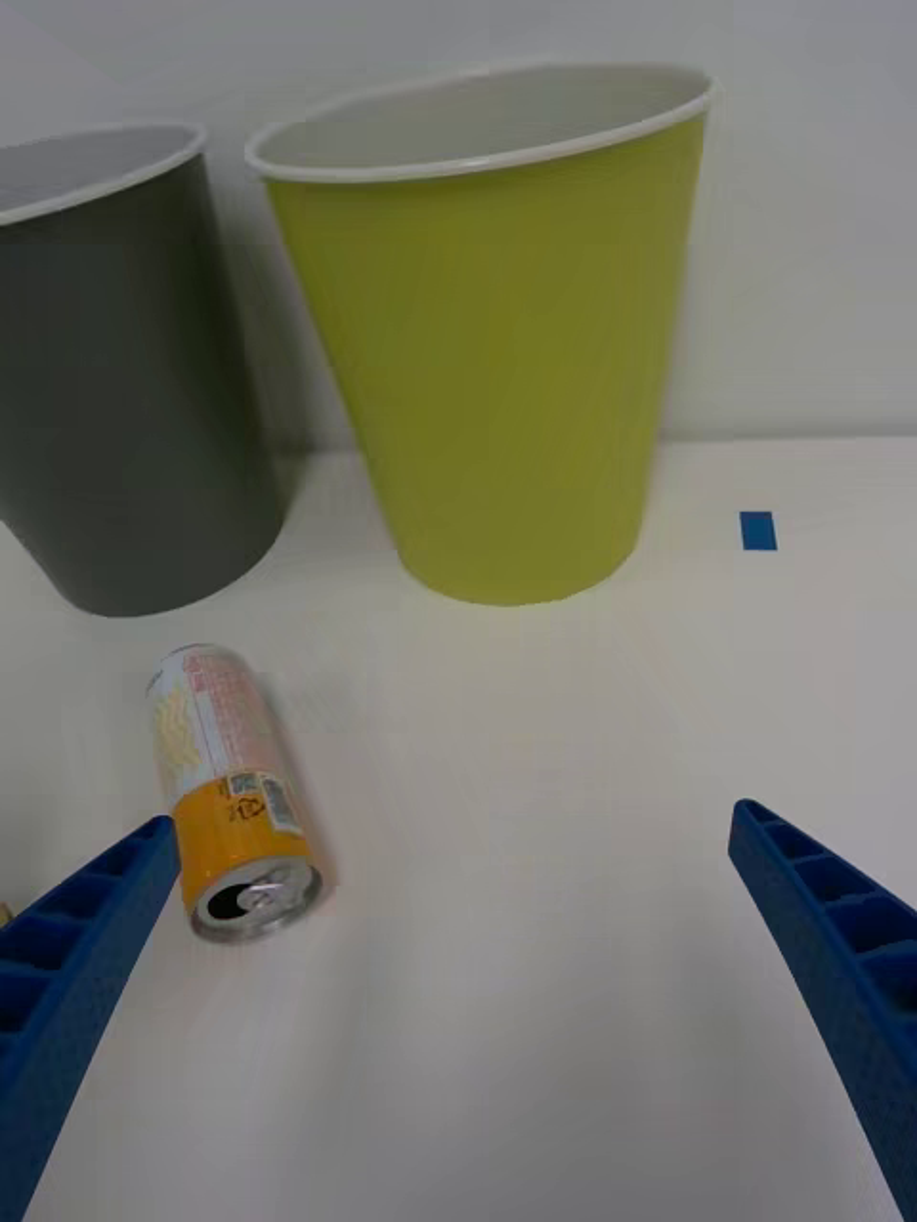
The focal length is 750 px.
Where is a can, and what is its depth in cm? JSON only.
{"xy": [243, 846], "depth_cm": 27.5}
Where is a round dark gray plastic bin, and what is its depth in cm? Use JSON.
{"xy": [132, 443], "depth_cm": 38.7}
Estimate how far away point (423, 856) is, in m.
0.321
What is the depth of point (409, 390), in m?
0.339
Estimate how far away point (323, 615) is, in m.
0.441
